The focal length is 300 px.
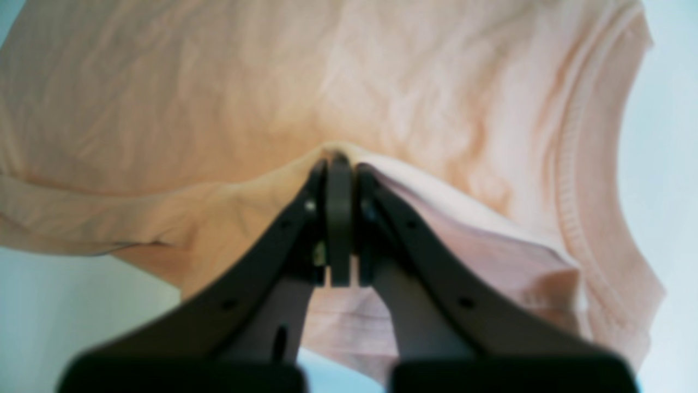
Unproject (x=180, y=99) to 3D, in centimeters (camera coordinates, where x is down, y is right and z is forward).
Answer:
(-7.6, -13.2, 23.2)

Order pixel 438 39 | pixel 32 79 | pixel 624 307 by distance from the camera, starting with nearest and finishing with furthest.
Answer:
1. pixel 624 307
2. pixel 438 39
3. pixel 32 79

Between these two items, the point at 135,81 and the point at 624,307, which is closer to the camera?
the point at 624,307

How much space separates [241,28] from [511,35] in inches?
7.61

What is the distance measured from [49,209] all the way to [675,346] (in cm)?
40.3

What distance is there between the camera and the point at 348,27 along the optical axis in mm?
210

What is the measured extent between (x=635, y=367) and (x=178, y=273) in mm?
255

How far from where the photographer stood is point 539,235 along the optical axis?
0.15 meters

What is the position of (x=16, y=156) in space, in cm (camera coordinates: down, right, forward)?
(-3.6, -30.2, 26.5)

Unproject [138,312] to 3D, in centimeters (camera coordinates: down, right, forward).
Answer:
(7.7, -14.1, 19.8)

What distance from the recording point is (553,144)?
0.529 ft

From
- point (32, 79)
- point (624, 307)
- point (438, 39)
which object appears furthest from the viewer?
point (32, 79)

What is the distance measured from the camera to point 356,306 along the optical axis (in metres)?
0.16

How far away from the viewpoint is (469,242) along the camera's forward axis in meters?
0.15

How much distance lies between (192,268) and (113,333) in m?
0.07

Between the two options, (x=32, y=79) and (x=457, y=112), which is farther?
(x=32, y=79)

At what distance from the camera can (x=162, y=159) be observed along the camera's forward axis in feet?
0.73

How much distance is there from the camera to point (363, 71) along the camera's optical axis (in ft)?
0.66

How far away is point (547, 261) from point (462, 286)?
0.390ft

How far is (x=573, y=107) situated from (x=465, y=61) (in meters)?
0.07

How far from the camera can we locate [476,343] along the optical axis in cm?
4.9

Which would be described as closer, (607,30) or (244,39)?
(607,30)

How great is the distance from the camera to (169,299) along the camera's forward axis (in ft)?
0.64
